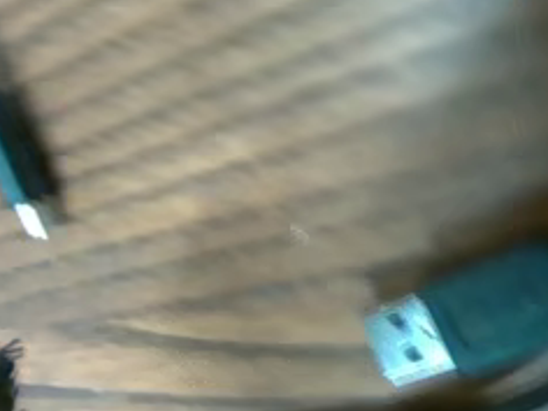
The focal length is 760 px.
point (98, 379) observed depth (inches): 6.5
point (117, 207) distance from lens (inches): 6.0
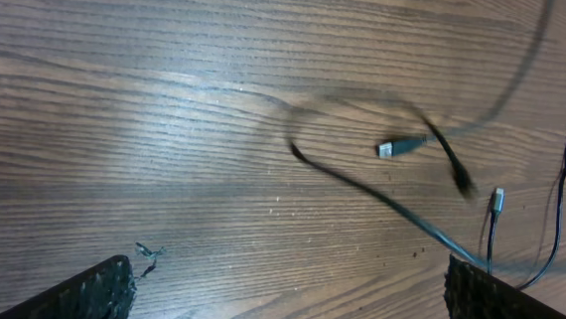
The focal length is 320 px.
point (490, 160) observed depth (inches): 14.7
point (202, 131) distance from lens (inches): 8.9
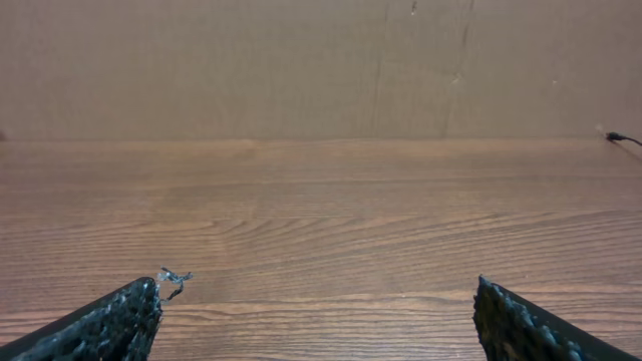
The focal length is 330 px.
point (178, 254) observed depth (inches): 13.6
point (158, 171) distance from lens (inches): 19.6
